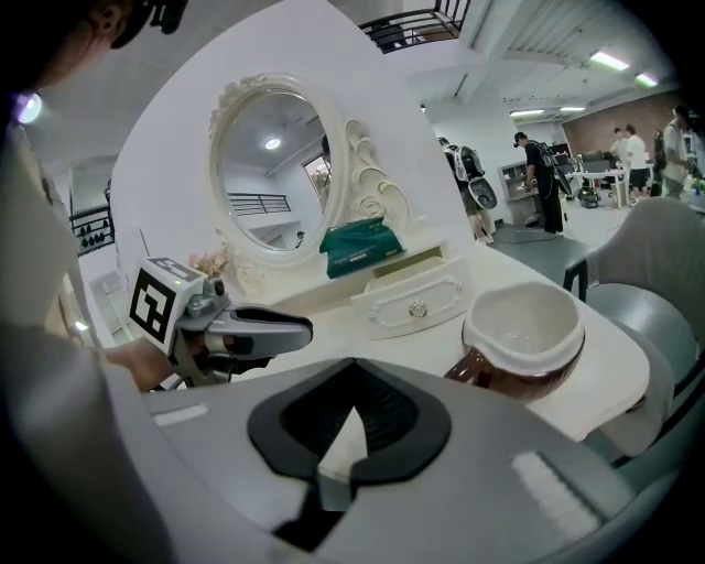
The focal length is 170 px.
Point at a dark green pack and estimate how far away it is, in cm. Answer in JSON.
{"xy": [356, 248], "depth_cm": 29.4}
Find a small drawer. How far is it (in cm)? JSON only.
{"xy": [419, 304], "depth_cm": 19.6}
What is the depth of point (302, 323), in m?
0.182
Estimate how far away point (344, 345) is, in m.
0.271
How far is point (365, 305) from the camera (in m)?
0.235
